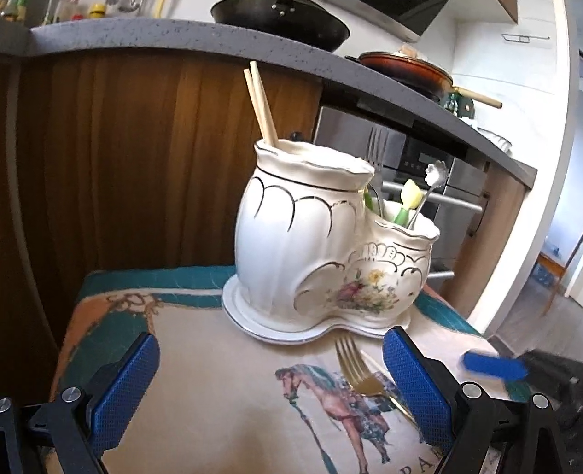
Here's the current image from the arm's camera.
Operator: Give the depth of the wok at <277, 20> relative to the camera. Tell me briefly.
Robot: The wok at <277, 20> sits about 47 cm away.
Operator: Give the depth of the white two-pot ceramic holder at <318, 245> relative to the camera. Tell me briefly.
Robot: The white two-pot ceramic holder at <318, 245> sits about 17 cm away.
Operator: Give the depth of the gold fork at <358, 374> relative to the camera. Tell me briefly.
Robot: The gold fork at <358, 374> sits about 21 cm away.
